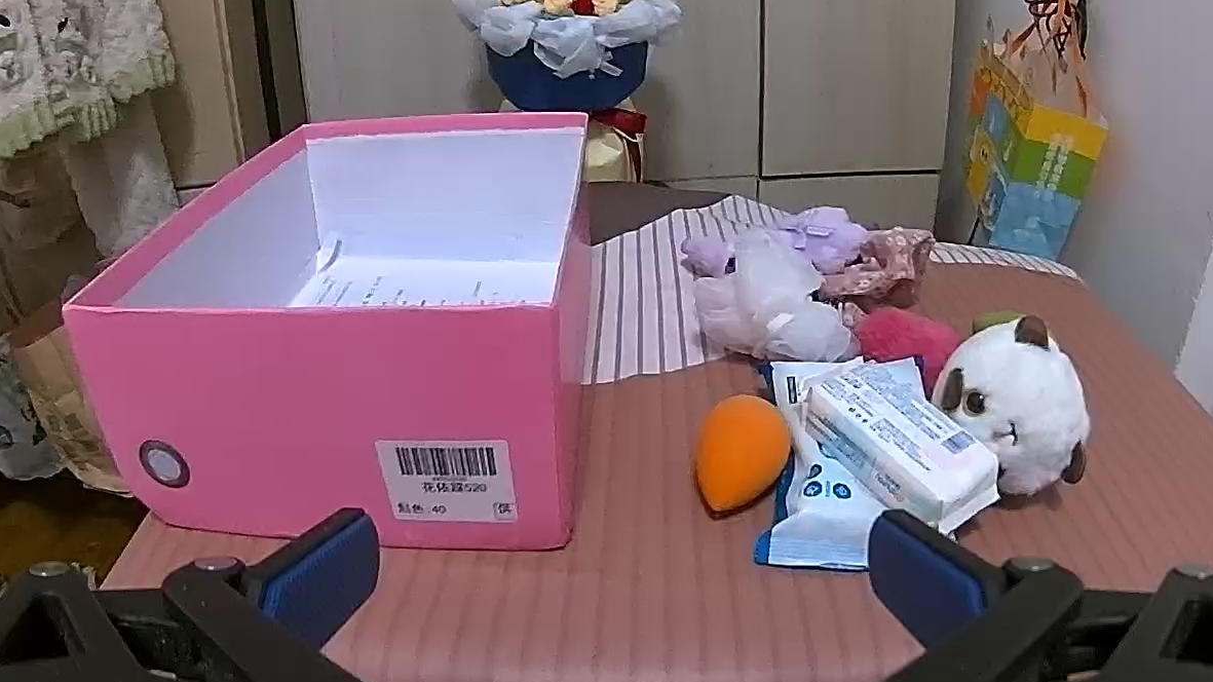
**Wider than 9cm? I mean the orange egg-shaped sponge.
A. Yes
B. No**
B

**Distance of the ribbed pink table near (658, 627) relative to the open pink cardboard box near (318, 413)?
A. 26.5cm
B. 14.5cm
C. 7.9cm**
B

**Tell me which of the open pink cardboard box and the orange egg-shaped sponge is more distant from the lens.
A. the orange egg-shaped sponge
B. the open pink cardboard box**
A

